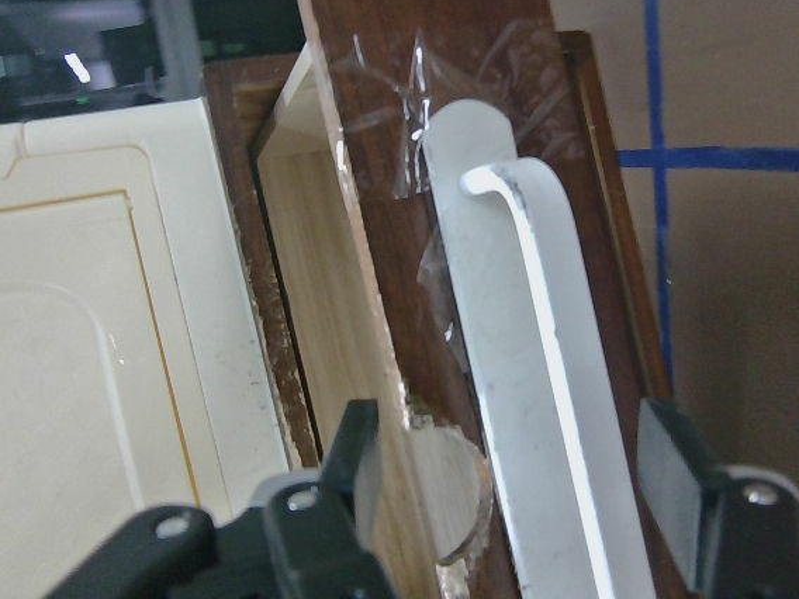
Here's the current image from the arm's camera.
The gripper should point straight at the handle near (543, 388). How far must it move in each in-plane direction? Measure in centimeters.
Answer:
Right by 0.8 cm and up by 0.9 cm.
